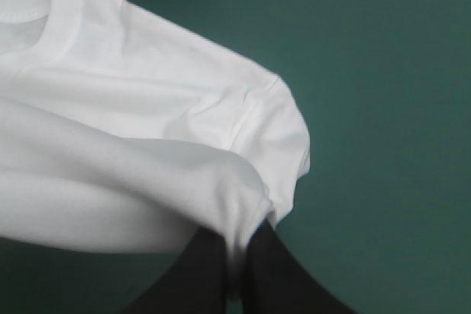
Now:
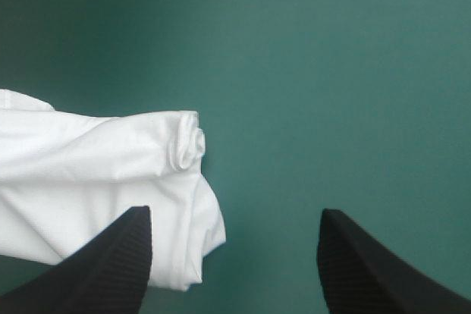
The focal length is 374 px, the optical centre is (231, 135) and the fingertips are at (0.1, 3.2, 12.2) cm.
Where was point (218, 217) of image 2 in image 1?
[308, 149]
